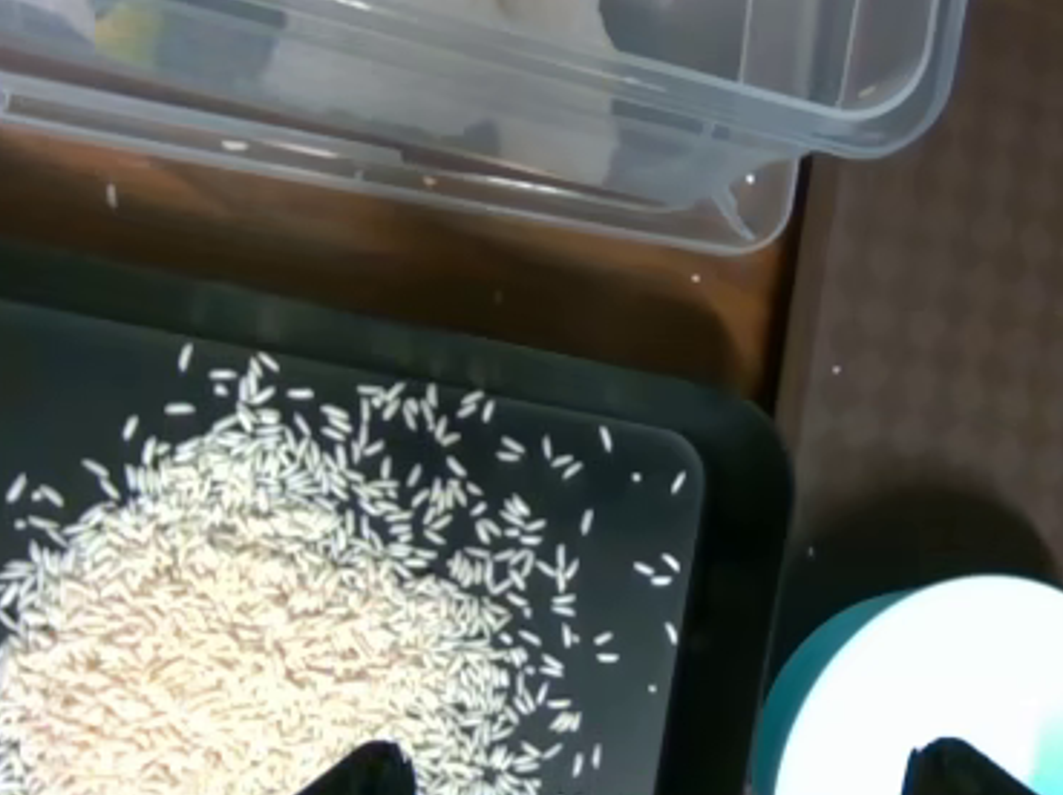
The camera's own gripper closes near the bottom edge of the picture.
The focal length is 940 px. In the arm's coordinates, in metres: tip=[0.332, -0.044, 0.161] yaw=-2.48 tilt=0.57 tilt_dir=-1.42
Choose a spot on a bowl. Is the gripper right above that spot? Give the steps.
Bowl: pixel (978, 658)
Going straight down, the gripper lands at: (469, 600)
Offset right in the picture: about 0.148 m
Offset up in the picture: about -0.019 m
Picture right, in the arm's axes = (cos(yaw), sin(yaw)) = (cos(-2.48), sin(-2.48)) = (-0.789, -0.614)
Picture up, in the arm's axes = (-sin(yaw), cos(yaw)) = (0.614, -0.789)
Move = offset right * picture right + offset up * picture up = 0.148 * (-0.789, -0.614) + (-0.019) * (0.614, -0.789) = (-0.128, -0.076) m
Goal = tip + move = (0.332, -0.044) + (-0.128, -0.076) = (0.204, -0.120) m
Distance to move = sqrt((-0.128)^2 + (-0.076)^2) = 0.149 m
Lined up (within 0.02 m)? 0.149 >= 0.02, so no
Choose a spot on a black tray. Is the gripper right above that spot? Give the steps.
Black tray: pixel (61, 329)
Going straight down, the gripper lands at: (469, 600)
Offset right in the picture: about -0.099 m
Offset up in the picture: about 0.068 m
Picture right, in the arm's axes = (cos(yaw), sin(yaw)) = (cos(-2.48), sin(-2.48)) = (-0.789, -0.614)
Picture up, in the arm's axes = (-sin(yaw), cos(yaw)) = (0.614, -0.789)
Move = offset right * picture right + offset up * picture up = -0.099 * (-0.789, -0.614) + 0.068 * (0.614, -0.789) = (0.120, 0.007) m
Goal = tip + move = (0.332, -0.044) + (0.120, 0.007) = (0.452, -0.037) m
Distance to move = sqrt(0.120^2 + 0.007^2) = 0.120 m
Lined up (within 0.02 m)? 0.120 >= 0.02, so no
